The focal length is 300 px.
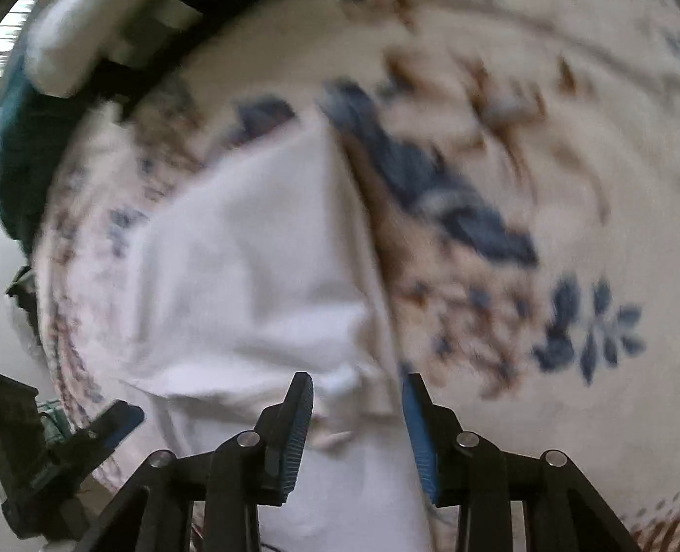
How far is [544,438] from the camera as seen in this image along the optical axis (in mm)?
152

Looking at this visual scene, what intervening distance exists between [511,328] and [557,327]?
33mm

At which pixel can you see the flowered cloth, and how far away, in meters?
(581, 216), 0.142 meters

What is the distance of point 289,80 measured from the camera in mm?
205

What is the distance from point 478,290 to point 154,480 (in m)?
0.180

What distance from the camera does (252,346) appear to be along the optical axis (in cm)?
21.2

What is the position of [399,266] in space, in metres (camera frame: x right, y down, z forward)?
(0.037, -0.006, 0.185)

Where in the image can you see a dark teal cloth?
(19, 156)

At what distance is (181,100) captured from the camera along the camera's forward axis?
0.254 meters

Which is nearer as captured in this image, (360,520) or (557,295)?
(557,295)

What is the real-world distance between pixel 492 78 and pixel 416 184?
0.318 feet

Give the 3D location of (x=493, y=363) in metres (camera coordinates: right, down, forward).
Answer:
(0.096, 0.053, 0.165)

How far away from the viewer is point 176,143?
258 millimetres

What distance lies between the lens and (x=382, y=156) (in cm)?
18.3

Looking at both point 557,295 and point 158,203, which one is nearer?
point 557,295

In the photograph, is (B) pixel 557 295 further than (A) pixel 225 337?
No

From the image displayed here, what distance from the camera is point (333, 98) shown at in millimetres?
193

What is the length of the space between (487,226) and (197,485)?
0.183 meters

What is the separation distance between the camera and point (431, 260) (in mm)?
176
